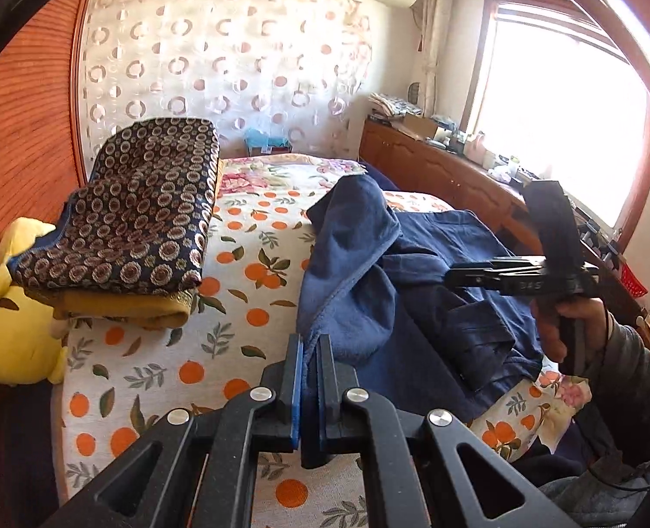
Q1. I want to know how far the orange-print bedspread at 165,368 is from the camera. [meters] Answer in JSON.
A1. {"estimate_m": 0.172}

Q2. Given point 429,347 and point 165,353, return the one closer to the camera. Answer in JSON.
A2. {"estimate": "point 165,353"}

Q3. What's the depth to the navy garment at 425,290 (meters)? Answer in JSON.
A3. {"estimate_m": 0.253}

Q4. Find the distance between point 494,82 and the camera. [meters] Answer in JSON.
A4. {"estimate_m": 1.388}

